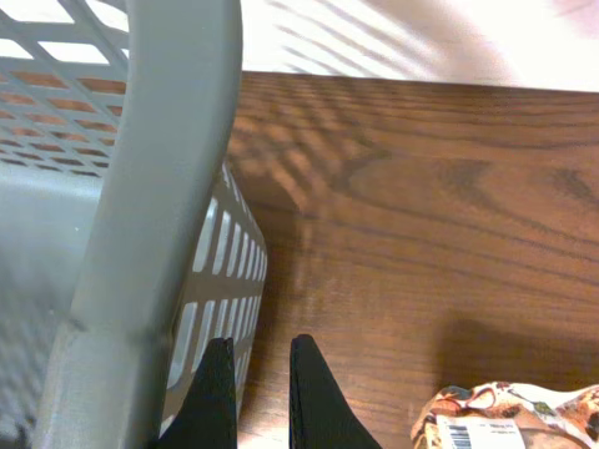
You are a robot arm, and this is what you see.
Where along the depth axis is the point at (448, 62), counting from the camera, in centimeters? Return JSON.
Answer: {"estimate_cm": 32.1}
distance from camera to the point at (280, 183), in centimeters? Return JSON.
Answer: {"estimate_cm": 34.9}
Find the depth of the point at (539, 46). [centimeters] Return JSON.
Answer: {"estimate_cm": 28.9}
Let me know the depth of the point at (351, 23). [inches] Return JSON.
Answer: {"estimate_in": 11.6}
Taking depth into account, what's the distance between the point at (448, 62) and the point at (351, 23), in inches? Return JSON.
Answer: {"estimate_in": 3.3}
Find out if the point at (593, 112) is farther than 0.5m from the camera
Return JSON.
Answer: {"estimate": false}
